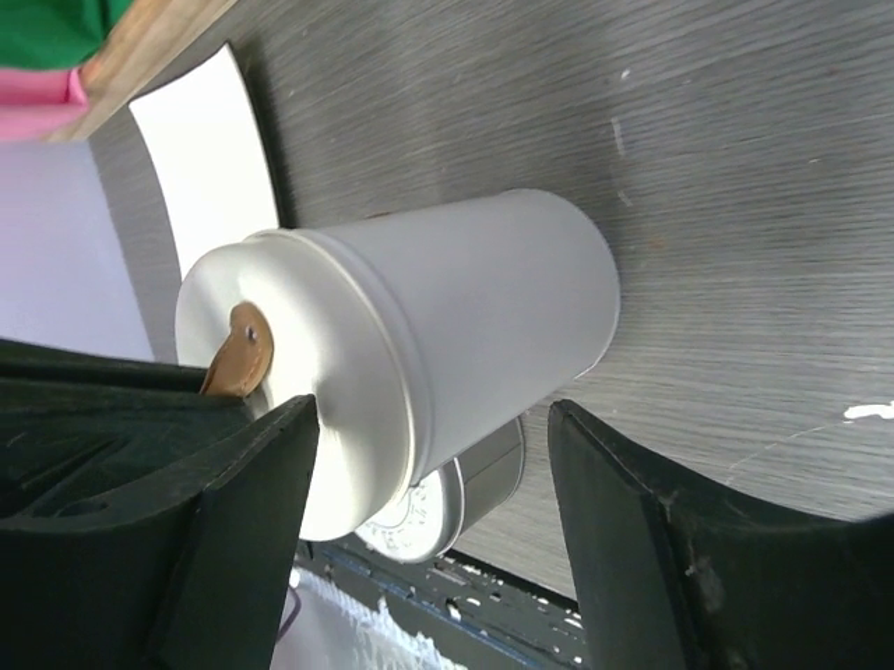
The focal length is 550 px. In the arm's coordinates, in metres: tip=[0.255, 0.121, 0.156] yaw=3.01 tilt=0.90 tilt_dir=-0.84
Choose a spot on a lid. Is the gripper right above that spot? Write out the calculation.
Lid: pixel (333, 355)
Spot straight below the gripper: (657, 303)
Error right in the image ≈ -0.025 m
Error up in the image ≈ 0.012 m (measured parallel to the ground, though from here the point appears below the landing spot)
Image right, in the arm's axes = (cos(yaw), sin(yaw)) = (cos(3.01), sin(3.01)) = (-0.991, 0.131)
Image up, in the arm's axes = (-sin(yaw), cos(yaw)) = (-0.131, -0.991)
Move = error right * image right + error up * image up = -0.025 * (-0.991, 0.131) + 0.012 * (-0.131, -0.991) = (0.023, -0.015) m
New position = tip + move = (0.255, 0.121) + (0.023, -0.015) = (0.278, 0.106) m
Distance to move = sqrt(0.023^2 + (-0.015)^2) = 0.027 m
Lined up (within 0.02 m)? 0.027 >= 0.02, so no
